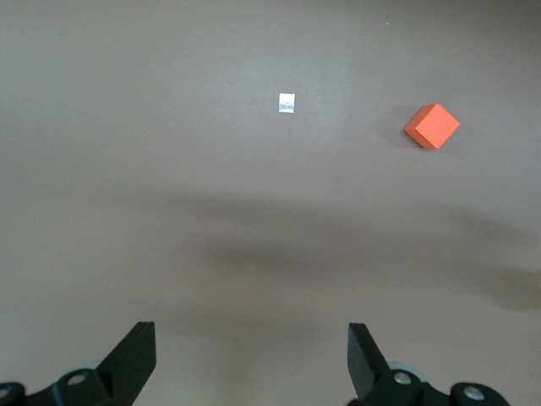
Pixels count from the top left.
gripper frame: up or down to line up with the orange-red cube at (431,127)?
Up.
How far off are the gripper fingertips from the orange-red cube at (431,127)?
445 millimeters.
